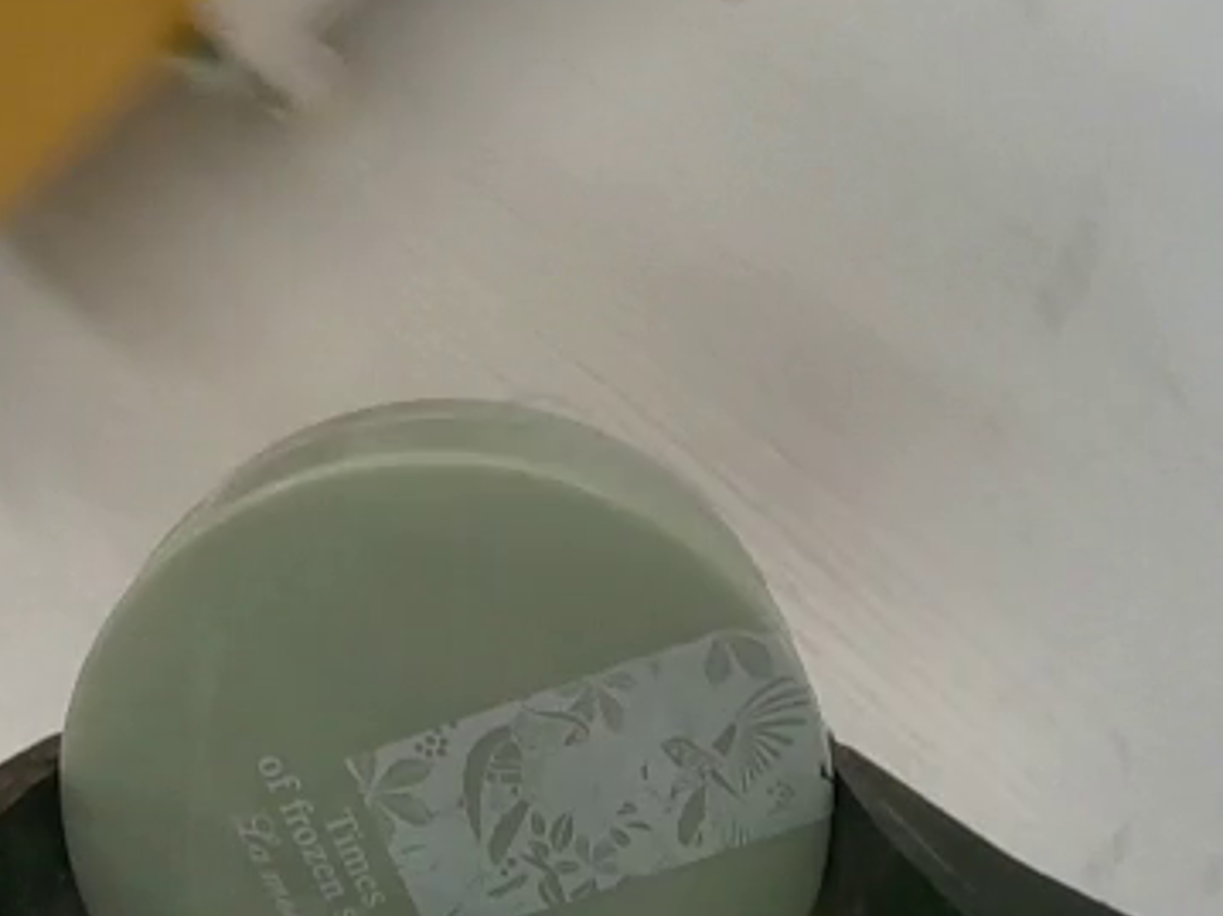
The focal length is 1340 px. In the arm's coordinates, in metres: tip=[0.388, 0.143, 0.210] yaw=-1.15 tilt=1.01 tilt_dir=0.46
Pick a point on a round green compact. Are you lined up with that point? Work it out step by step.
Round green compact: pixel (451, 764)
Going straight down, the gripper lands at: (452, 771)
Error right in the image ≈ 0.003 m
Error up in the image ≈ 0.001 m
Image right, in the arm's axes = (cos(yaw), sin(yaw)) = (cos(-1.15), sin(-1.15)) = (0.408, -0.913)
Image up, in the arm's axes = (-sin(yaw), cos(yaw)) = (0.913, 0.408)
Move = error right × image right + error up × image up = 0.003 × (0.408, -0.913) + 0.001 × (0.913, 0.408) = (0.002, -0.002) m
Goal = tip + move = (0.388, 0.143) + (0.002, -0.002) = (0.390, 0.141) m
Distance to move = √(0.002² + (-0.002)²) = 0.003 m
Lined up (within 0.02 m)? 0.003 < 0.02, so yes
